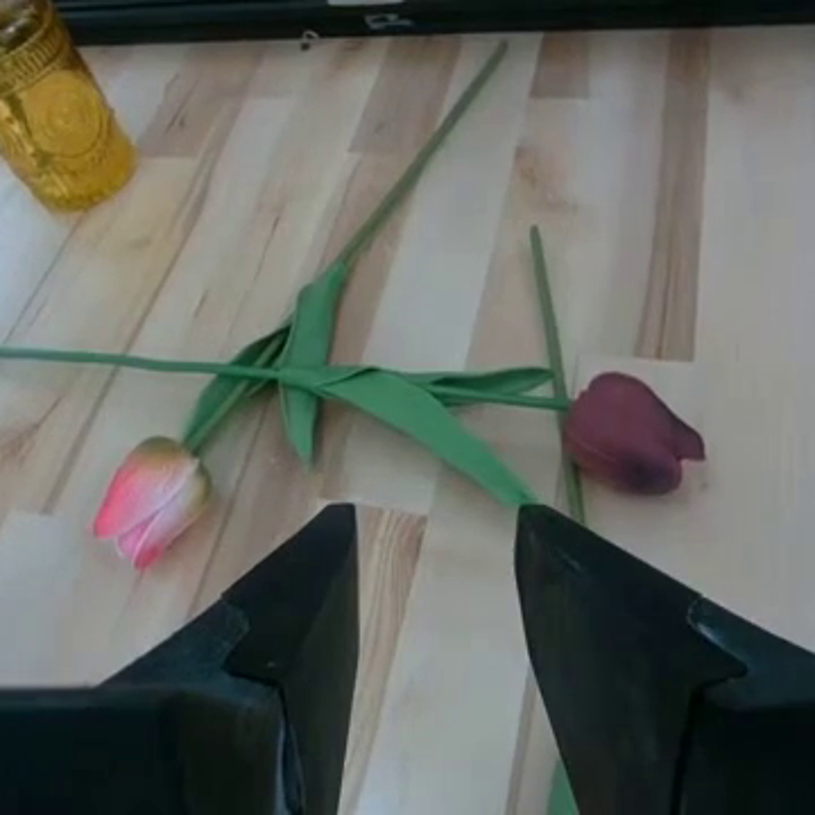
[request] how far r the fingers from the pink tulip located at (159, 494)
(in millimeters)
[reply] 178
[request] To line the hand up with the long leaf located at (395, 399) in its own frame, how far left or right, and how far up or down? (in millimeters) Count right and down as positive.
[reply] (-1, +35)
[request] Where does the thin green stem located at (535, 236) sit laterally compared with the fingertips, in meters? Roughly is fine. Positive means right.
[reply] +0.06
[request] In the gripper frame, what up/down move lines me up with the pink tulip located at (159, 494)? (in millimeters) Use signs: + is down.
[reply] +62
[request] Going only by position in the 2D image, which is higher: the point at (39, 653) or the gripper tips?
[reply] the gripper tips
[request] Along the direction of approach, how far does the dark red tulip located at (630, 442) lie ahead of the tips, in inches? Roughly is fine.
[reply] 5
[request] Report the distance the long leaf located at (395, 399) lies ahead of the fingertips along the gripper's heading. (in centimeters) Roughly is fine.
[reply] 17
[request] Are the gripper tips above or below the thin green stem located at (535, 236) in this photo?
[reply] below
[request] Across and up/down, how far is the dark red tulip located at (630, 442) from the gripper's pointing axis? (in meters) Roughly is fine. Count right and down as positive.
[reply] (+0.08, +0.04)
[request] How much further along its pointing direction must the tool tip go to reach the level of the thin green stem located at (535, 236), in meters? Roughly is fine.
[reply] 0.24
